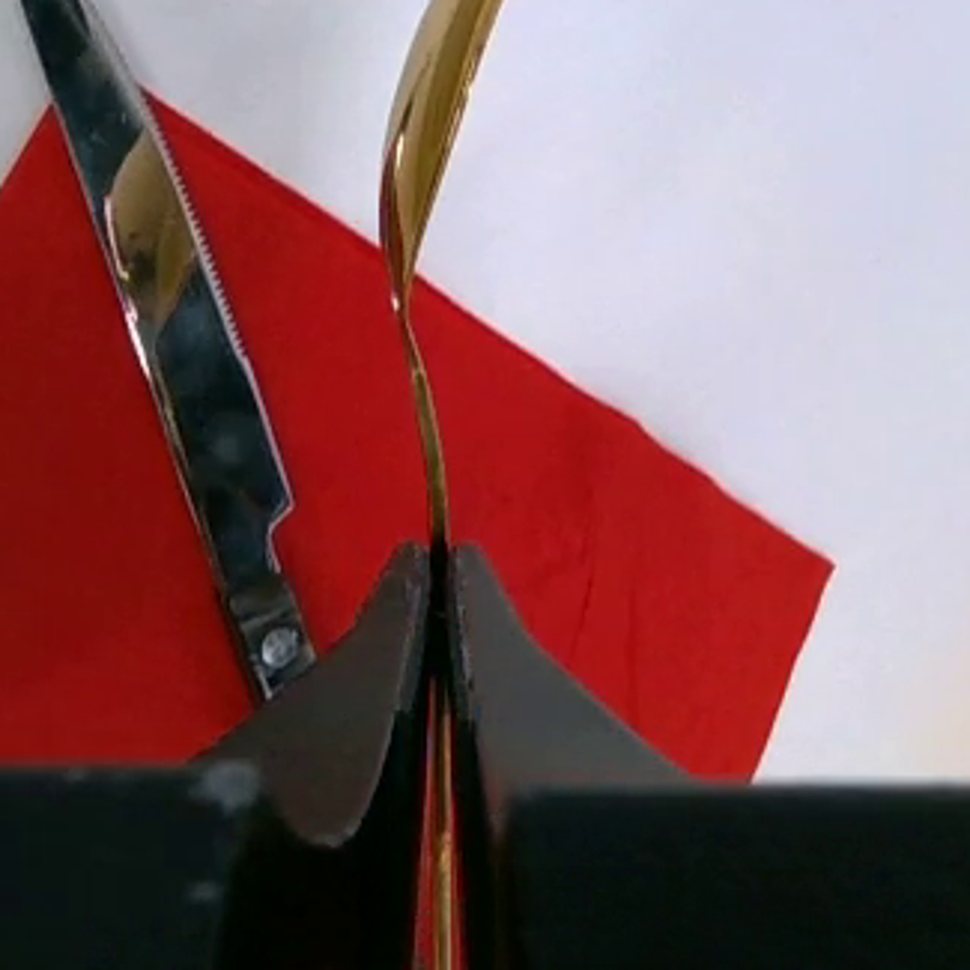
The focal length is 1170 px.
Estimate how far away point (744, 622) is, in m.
0.262
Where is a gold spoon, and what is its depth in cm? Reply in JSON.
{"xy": [446, 49], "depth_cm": 13.1}
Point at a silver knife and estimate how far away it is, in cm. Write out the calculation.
Position in the image: (174, 305)
Endpoints: (113, 285), (206, 253)
Size in the image = √((206 − 113)² + (285 − 253)²) = 98 px
Real size ≈ 1.6 cm
Distance = focal length × real size / size in the image = 1170 × 1.6 / 98 = 19.1 cm
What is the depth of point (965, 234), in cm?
29.1
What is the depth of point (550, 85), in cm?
22.9
